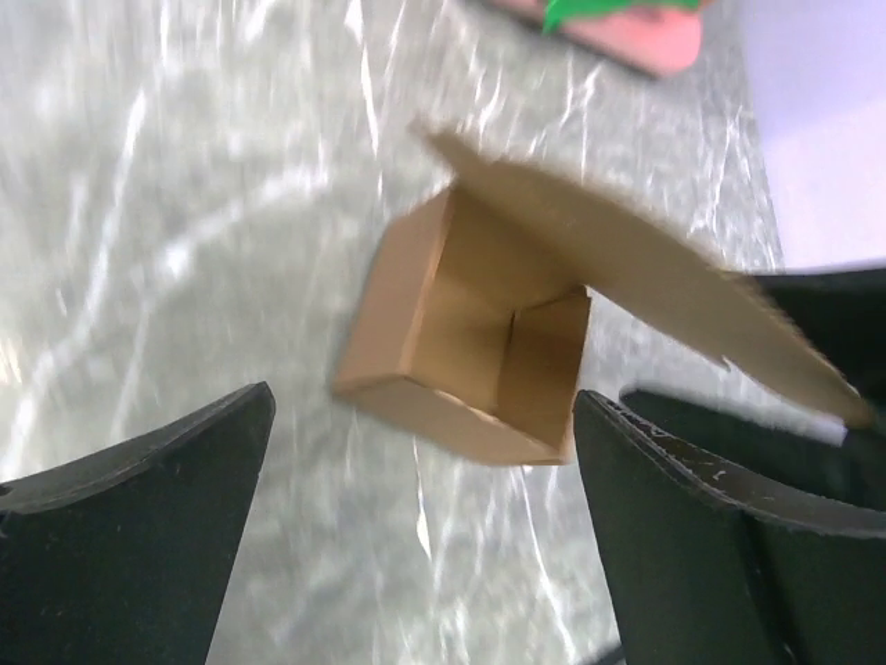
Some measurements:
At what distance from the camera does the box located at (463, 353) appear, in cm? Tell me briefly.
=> 32.7 cm or so.
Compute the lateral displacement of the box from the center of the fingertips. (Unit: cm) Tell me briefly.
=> My estimate is 1.7 cm to the right.
